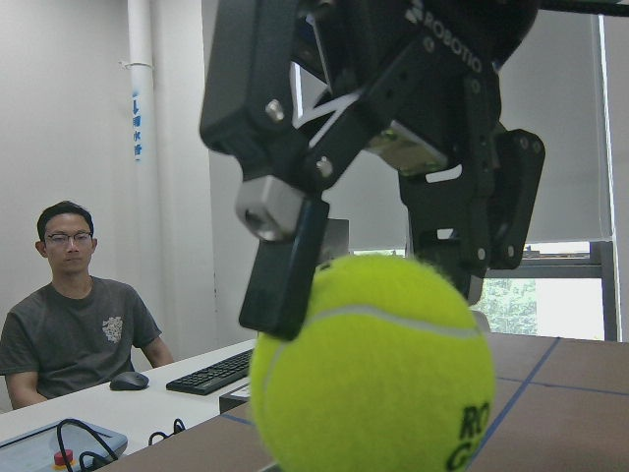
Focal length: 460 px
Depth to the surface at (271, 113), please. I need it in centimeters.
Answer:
11.2 centimeters.
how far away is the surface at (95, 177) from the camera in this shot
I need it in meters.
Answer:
2.406 meters.
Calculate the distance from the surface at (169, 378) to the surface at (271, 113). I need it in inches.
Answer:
52.6 inches.
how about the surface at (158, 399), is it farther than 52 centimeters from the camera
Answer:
Yes.
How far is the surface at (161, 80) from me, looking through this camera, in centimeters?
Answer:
249.3 centimeters.
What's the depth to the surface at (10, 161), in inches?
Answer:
82.1 inches.
